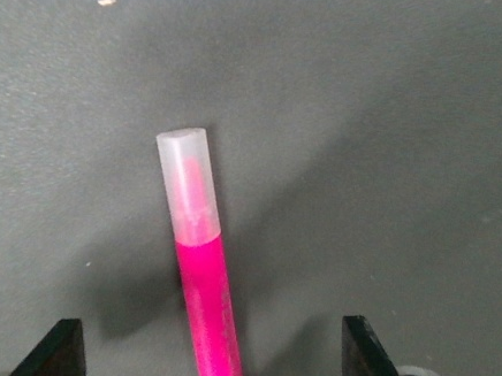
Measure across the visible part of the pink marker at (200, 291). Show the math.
Real size ≈ 1.6 cm
Edge pixels: (183, 294), (230, 287)
Size in the image = sqrt((230 - 183)^2 + (294 - 287)^2) = 48 px
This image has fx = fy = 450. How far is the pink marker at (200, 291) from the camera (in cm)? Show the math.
Distance = focal length * real size / size in the image = 450 * 1.6 / 48 = 15.0 cm
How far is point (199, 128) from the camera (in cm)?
14.9
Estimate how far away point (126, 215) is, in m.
0.154
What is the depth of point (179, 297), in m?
0.164
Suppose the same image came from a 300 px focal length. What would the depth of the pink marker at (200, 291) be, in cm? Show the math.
Distance = focal length * real size / size in the image = 300 * 1.6 / 48 = 10.0 cm
